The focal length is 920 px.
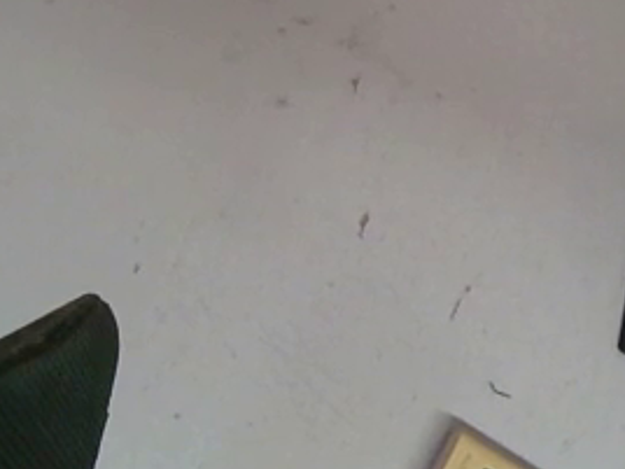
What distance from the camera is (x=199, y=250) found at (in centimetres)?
38.2

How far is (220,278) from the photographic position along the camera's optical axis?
0.383 m

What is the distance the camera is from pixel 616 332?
1.399ft

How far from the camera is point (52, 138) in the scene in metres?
0.373

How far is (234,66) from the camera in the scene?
1.298 feet

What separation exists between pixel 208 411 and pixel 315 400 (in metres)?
0.044

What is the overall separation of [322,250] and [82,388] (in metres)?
0.268

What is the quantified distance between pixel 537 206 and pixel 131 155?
18.5 centimetres

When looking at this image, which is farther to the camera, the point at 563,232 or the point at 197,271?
the point at 563,232

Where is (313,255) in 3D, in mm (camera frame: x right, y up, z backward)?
(1, -9, -394)

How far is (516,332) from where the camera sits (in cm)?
41.3

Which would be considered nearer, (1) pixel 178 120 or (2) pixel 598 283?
(1) pixel 178 120

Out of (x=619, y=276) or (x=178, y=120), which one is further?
(x=619, y=276)

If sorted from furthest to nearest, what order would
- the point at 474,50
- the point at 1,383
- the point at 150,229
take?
the point at 474,50 > the point at 150,229 > the point at 1,383

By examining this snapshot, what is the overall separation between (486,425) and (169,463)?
137 millimetres

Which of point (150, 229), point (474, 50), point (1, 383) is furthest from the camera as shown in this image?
point (474, 50)

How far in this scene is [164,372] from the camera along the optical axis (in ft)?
1.224

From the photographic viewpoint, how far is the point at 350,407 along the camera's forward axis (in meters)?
0.390

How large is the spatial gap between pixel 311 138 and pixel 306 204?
0.095 feet

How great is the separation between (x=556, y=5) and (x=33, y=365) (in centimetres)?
38.0

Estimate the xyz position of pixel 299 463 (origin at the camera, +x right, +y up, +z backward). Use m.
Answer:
(-0.004, -0.094, -0.382)

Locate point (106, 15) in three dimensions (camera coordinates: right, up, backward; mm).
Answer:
(-84, 90, -385)

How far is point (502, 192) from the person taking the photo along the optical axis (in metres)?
0.420
